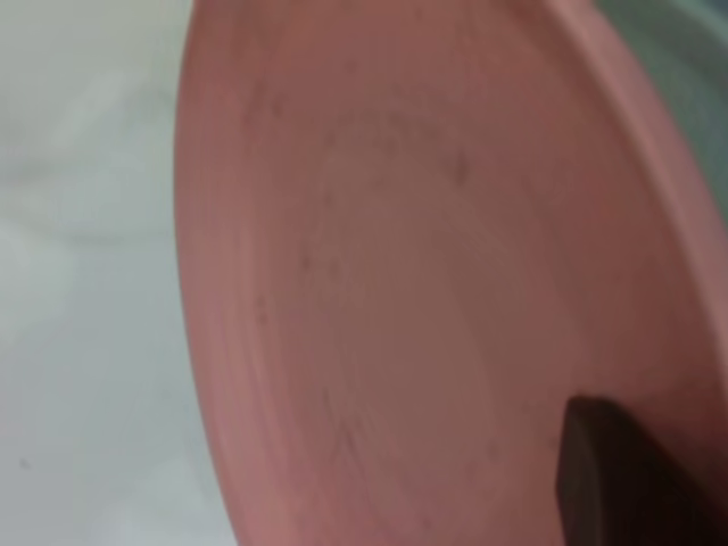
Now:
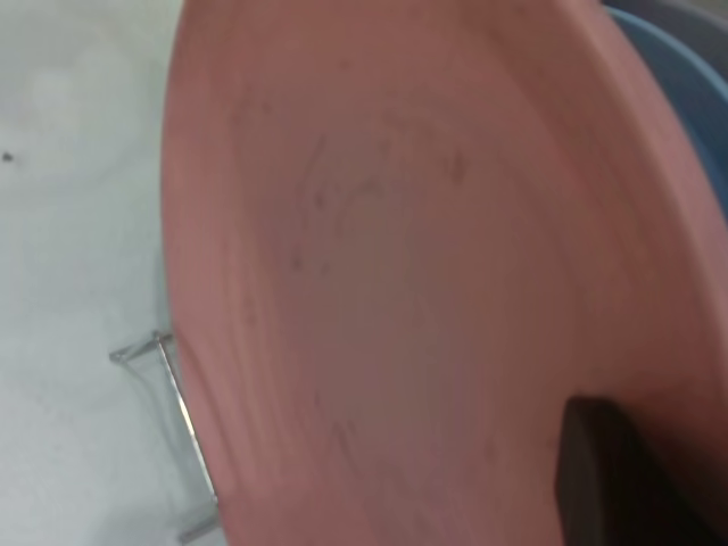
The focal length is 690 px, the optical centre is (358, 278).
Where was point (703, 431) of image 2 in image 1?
on the gripper
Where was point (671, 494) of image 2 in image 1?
on the gripper
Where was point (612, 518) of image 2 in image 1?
on the gripper
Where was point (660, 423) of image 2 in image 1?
on the gripper
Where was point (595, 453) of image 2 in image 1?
on the gripper
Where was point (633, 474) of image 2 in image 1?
on the gripper
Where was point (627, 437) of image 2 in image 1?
on the gripper
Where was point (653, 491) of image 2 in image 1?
on the gripper
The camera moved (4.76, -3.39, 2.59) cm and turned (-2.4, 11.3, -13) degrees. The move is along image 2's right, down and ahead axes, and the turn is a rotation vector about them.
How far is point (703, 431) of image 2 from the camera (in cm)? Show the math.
Match in image 1: it moves with the camera, so can't triangulate
Depth by eye ≈ 10.7 cm
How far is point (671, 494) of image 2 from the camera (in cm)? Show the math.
Match in image 1: it moves with the camera, so can't triangulate
Depth by eye ≈ 9.4 cm
